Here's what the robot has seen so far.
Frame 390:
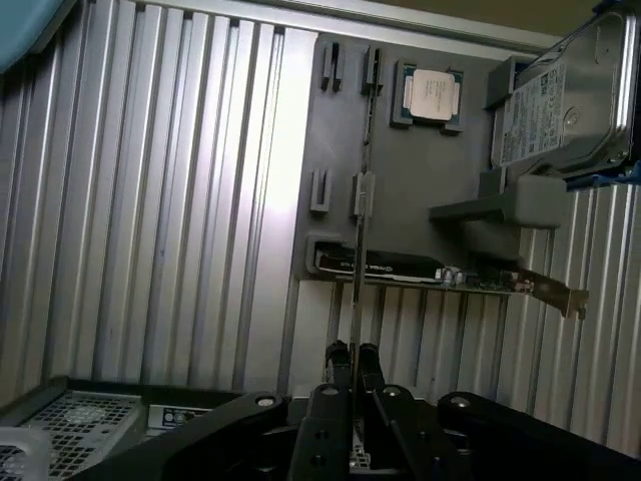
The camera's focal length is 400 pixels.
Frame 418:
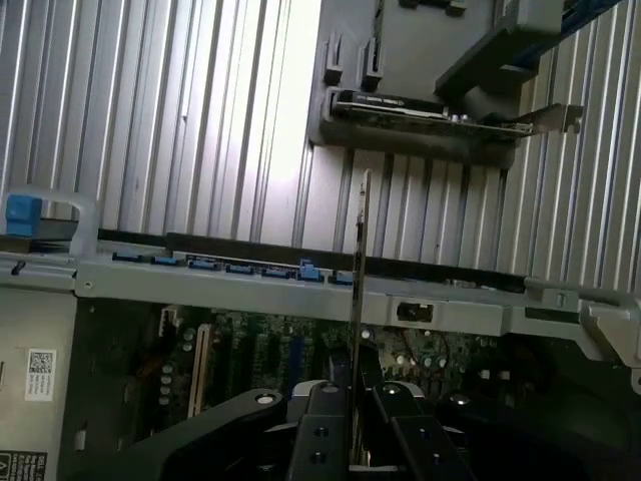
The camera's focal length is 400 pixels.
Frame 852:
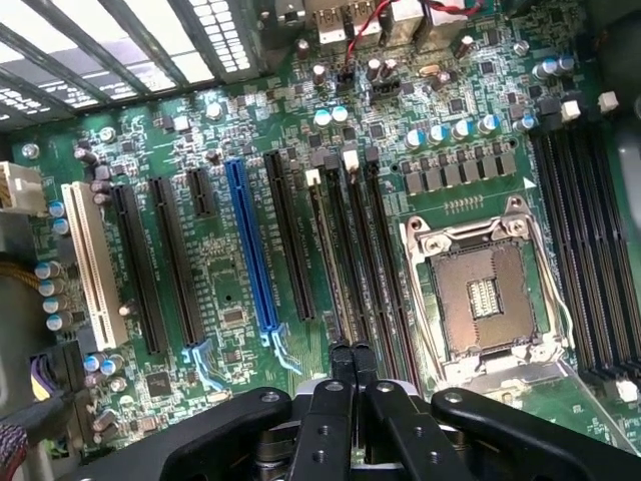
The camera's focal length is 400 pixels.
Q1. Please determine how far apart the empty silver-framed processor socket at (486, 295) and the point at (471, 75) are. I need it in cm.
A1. 12.1cm

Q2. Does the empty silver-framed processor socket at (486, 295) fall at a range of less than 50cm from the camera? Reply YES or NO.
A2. YES

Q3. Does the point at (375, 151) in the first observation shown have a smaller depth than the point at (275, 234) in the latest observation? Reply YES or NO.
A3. NO

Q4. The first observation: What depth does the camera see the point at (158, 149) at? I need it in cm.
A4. 33.3cm

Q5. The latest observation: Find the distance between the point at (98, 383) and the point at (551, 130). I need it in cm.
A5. 27.4cm

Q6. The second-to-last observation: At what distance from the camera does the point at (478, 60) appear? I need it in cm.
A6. 30.4cm

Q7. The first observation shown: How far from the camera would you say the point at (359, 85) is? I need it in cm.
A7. 34.3cm

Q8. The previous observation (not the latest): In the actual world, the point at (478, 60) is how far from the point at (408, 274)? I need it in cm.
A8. 18.7cm

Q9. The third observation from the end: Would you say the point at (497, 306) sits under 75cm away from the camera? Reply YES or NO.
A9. YES

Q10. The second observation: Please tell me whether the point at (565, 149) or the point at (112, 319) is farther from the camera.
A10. the point at (565, 149)

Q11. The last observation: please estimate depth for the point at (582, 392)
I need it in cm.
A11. 21.8cm

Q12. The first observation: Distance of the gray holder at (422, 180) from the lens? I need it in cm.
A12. 34.8cm

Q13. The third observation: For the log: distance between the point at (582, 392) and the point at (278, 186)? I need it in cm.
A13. 20.2cm

